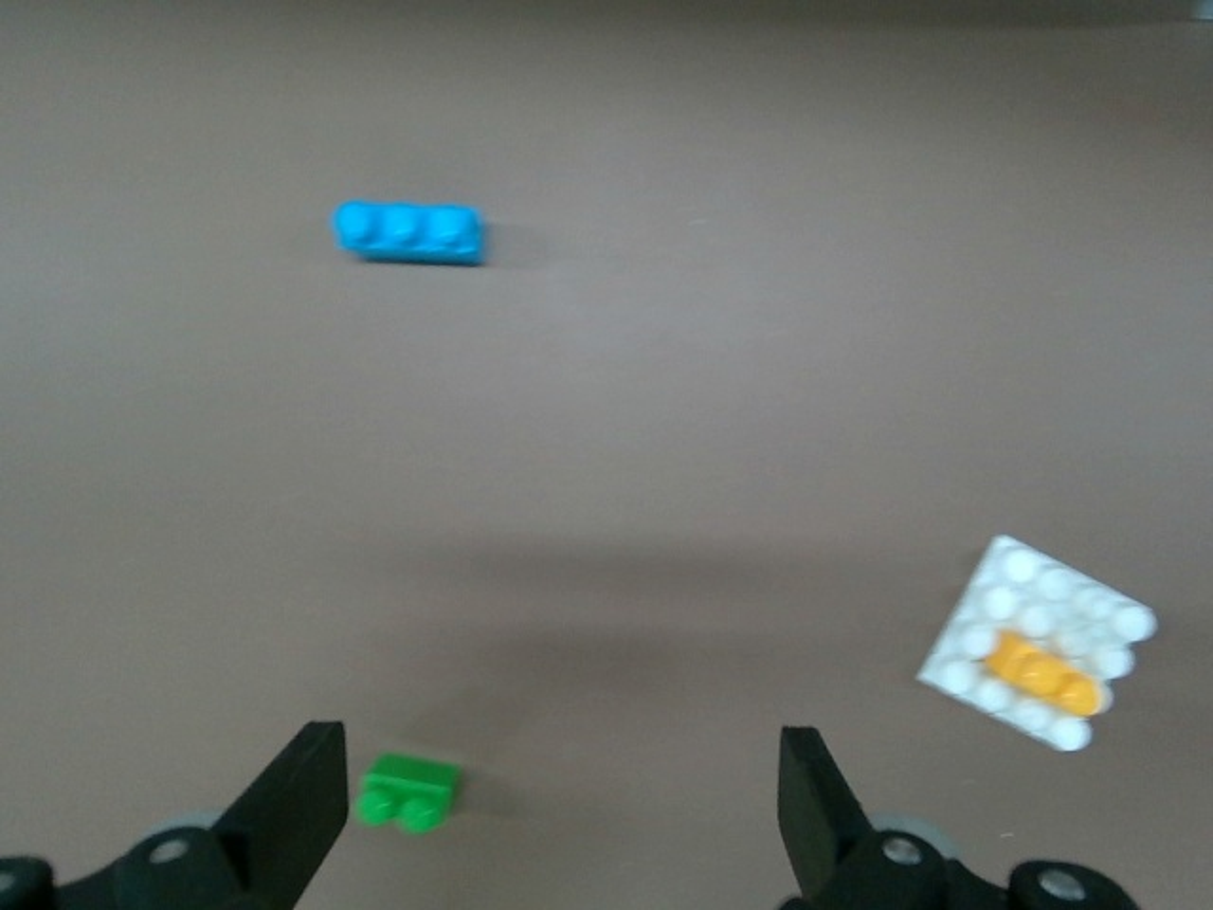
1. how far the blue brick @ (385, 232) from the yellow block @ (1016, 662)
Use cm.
~56 cm
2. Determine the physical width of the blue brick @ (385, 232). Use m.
~0.04 m
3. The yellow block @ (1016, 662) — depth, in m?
~0.55 m
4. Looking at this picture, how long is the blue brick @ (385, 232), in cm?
~10 cm
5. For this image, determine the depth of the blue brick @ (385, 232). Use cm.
~51 cm
